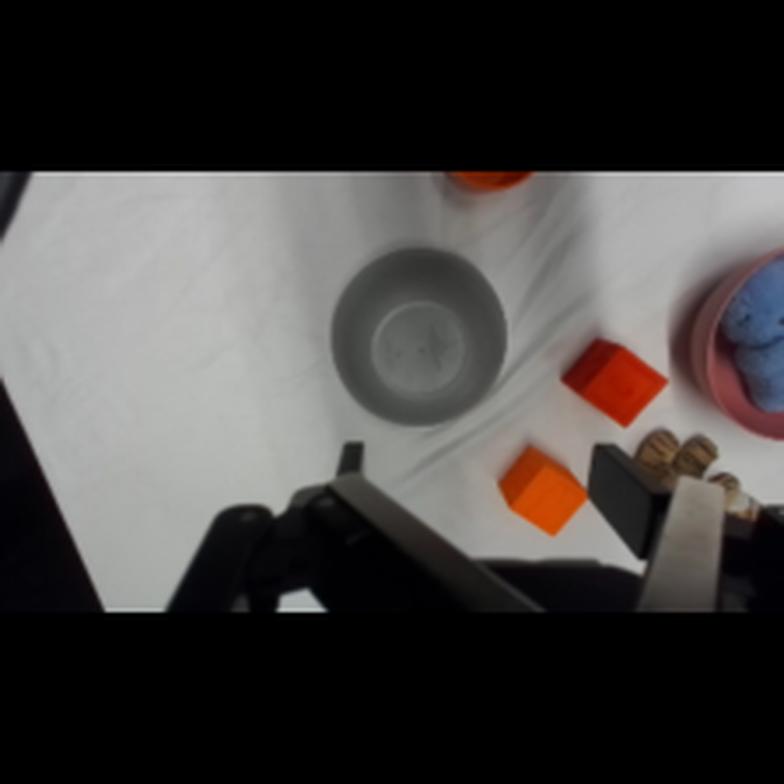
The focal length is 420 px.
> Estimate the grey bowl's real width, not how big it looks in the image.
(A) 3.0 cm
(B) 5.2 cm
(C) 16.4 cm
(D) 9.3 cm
(C)
